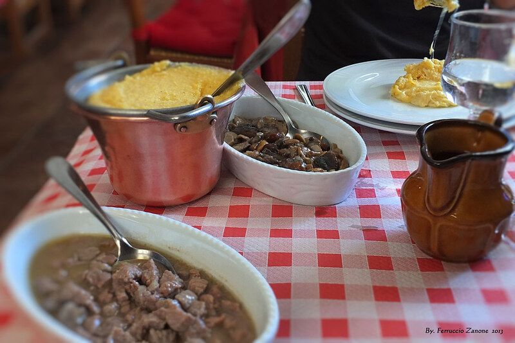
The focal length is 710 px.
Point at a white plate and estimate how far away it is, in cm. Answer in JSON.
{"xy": [376, 94], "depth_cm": 94.7}
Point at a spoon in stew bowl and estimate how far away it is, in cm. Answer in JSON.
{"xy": [95, 209], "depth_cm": 67.6}
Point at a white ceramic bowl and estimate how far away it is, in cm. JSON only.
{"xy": [297, 178], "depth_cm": 80.7}
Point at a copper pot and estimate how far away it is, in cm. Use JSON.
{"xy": [154, 141], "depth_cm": 72.8}
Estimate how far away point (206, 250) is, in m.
0.70
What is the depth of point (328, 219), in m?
0.80
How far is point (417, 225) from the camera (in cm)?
71.8
